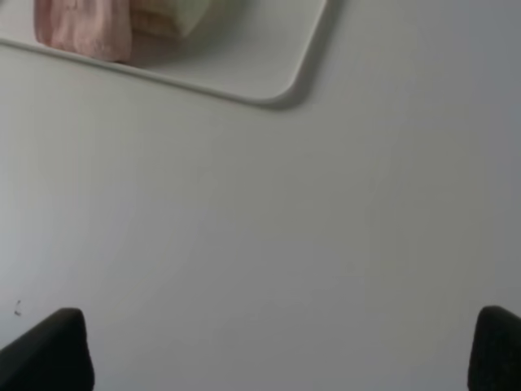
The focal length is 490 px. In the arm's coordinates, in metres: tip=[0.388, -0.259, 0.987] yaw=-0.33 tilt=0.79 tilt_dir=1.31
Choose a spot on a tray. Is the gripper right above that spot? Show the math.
Tray: pixel (278, 81)
Where the gripper would land: (292, 377)
Offset right in the image ≈ -0.004 m
Offset up in the image ≈ 0.259 m
Image right, in the arm's axes = (cos(yaw), sin(yaw)) = (cos(-0.33), sin(-0.33)) = (0.946, -0.324)
Image up, in the arm's axes = (-sin(yaw), cos(yaw)) = (0.324, 0.946)
Move = offset right × image right + offset up × image up = -0.004 × (0.946, -0.324) + 0.259 × (0.324, 0.946) = (0.080, 0.246) m
Target = tip + move = (0.388, -0.259) + (0.080, 0.246) = (0.468, -0.013) m
Distance to move = √(0.080² + 0.246²) = 0.259 m
Lined up (within 0.02 m)? 0.259 ≥ 0.02, so no
